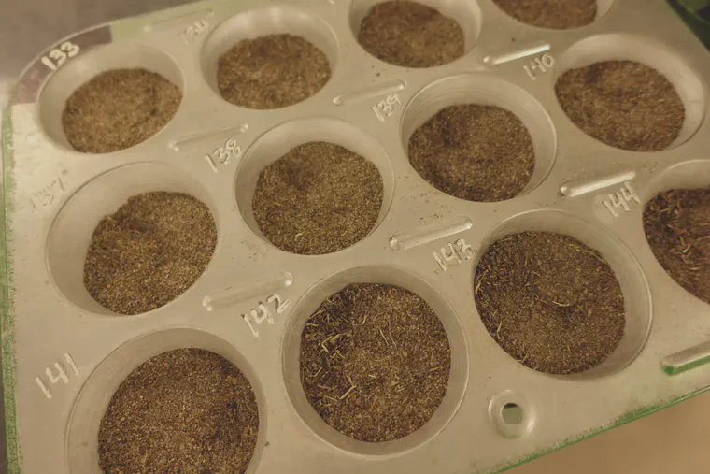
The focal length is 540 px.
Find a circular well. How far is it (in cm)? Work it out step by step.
Pixel: (441, 313)
Endpoints: (293, 311), (458, 407)
Size in the image = sqrt((458 - 293)**2 + (407 - 311)**2) = 191 px
Real size ~ 7.0 cm
Distance from the camera = focal length * real size / size in the image = 540 * 7.0 / 191 = 19.8 cm
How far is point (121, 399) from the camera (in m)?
0.198
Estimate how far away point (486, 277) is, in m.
0.210
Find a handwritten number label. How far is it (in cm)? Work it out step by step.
Pixel: (264, 312)
Endpoints: (247, 324), (289, 299)
Size in the image = sqrt((289 - 247)**2 + (324 - 299)**2) = 49 px
Real size ~ 1.8 cm
Distance from the camera = focal length * real size / size in the image = 540 * 1.8 / 49 = 19.8 cm
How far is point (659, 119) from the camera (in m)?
0.244
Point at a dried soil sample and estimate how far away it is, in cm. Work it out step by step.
Pixel: (375, 362)
Endpoints: (360, 285), (390, 440)
Size in the image = sqrt((390 - 360)**2 + (440 - 285)**2) = 158 px
Real size ~ 5.9 cm
Distance from the camera = focal length * real size / size in the image = 540 * 5.9 / 158 = 20.2 cm
